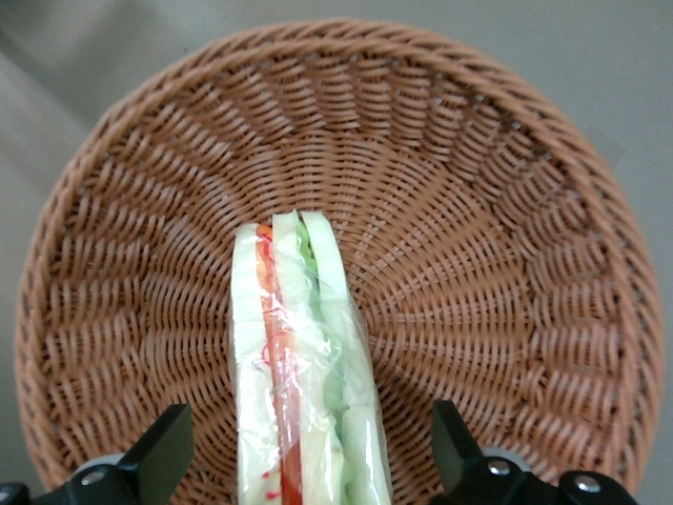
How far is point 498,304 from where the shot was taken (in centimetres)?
21.5

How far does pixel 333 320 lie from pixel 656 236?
0.636 ft

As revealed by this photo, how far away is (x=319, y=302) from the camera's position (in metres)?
0.165

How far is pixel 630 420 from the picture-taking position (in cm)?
16.9

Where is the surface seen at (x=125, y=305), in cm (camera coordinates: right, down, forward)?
(-12.3, 2.7, 23.3)

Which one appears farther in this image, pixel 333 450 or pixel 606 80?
pixel 606 80

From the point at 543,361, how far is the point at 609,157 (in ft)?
0.401

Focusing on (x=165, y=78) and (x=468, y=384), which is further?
(x=468, y=384)

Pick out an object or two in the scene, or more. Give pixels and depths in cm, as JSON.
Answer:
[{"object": "sandwich", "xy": [300, 390], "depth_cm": 13.9}]

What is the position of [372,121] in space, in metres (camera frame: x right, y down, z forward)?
(0.018, -0.074, 0.221)

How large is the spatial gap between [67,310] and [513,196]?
23.4 centimetres

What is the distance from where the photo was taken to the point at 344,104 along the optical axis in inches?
8.41

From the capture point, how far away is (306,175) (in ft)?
0.741

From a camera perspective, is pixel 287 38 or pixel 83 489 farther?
pixel 287 38

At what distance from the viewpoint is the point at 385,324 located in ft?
0.723

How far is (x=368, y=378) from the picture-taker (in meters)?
0.150

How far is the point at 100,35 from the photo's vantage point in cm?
25.9

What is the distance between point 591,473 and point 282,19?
268mm
